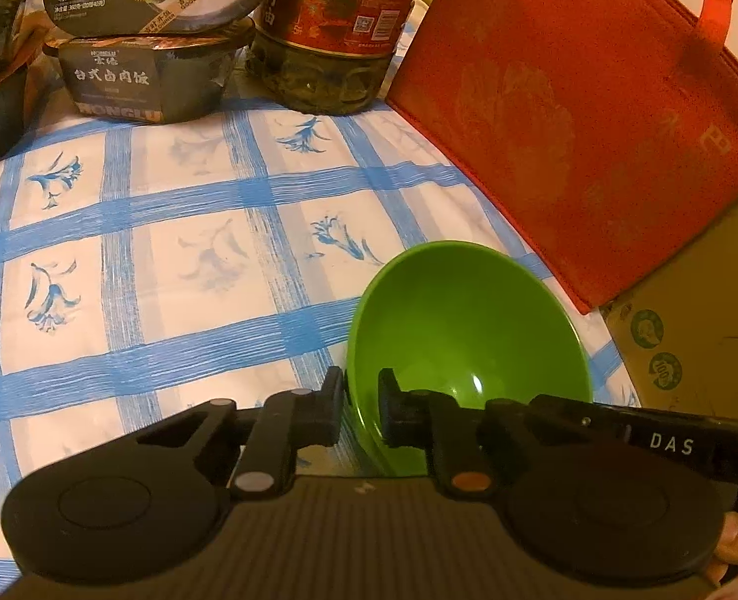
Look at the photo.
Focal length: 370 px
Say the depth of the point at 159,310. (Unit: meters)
Approximately 0.205 meters.
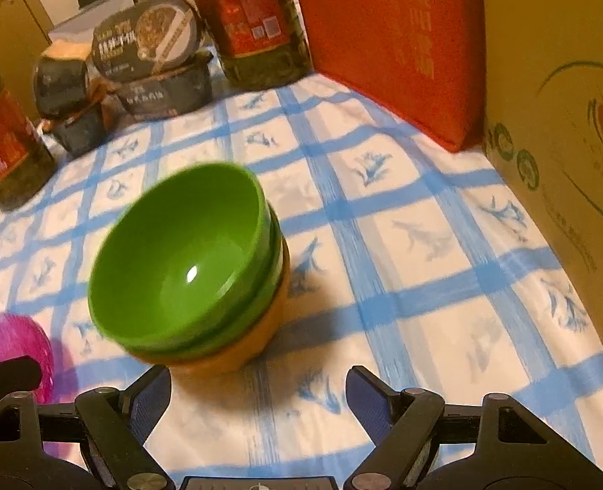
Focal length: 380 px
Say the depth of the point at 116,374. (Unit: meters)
Approximately 0.311 meters.
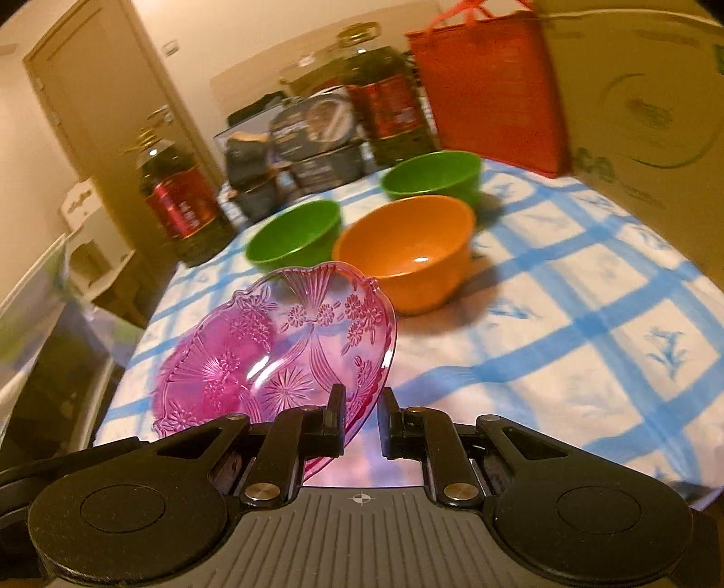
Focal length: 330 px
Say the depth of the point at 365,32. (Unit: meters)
Approximately 0.541 meters.
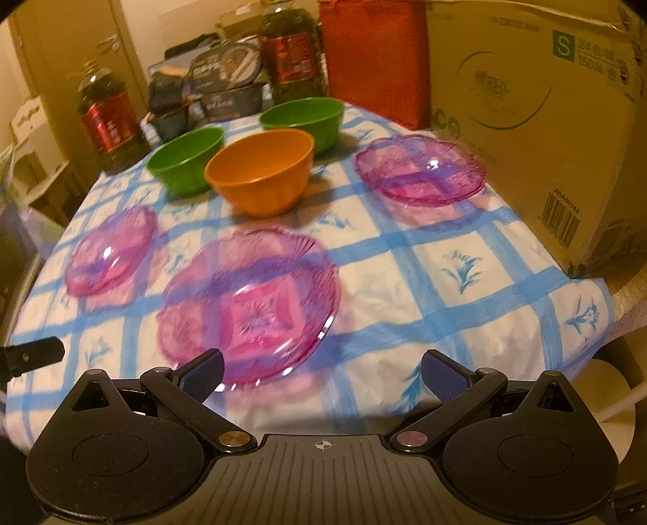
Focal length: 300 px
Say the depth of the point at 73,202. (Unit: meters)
Approximately 1.685 meters.
